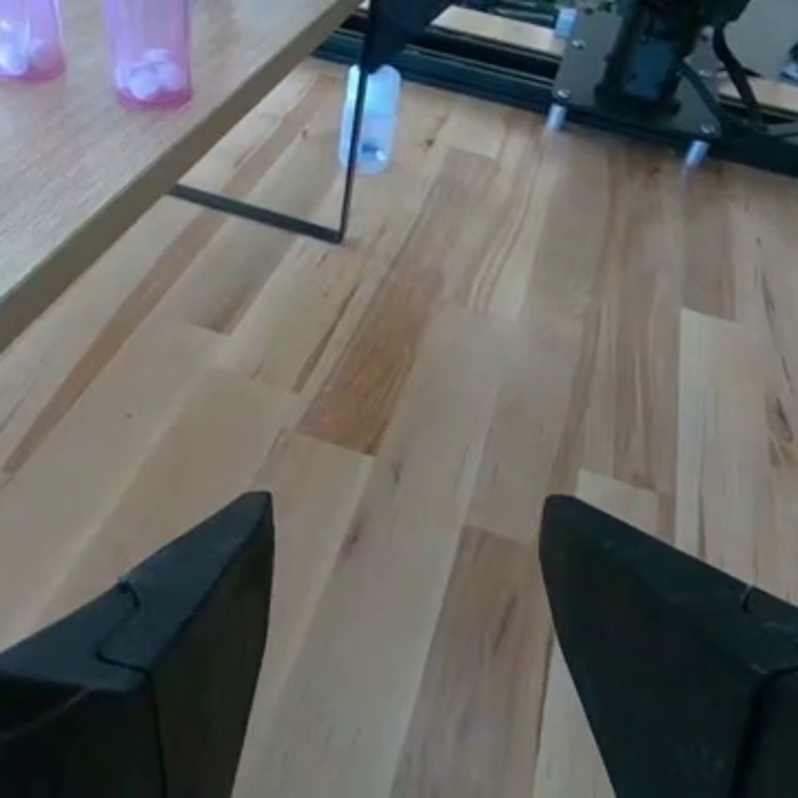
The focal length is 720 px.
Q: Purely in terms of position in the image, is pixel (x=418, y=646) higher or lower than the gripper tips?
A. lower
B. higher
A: A
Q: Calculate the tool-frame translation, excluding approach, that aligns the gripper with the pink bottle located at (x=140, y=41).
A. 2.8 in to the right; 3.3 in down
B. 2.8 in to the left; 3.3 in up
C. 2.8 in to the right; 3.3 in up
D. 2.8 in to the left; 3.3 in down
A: B
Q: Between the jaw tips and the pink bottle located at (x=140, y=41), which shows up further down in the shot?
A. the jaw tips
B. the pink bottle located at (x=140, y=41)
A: A
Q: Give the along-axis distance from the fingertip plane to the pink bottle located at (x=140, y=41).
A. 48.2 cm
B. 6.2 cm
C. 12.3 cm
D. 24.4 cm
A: C
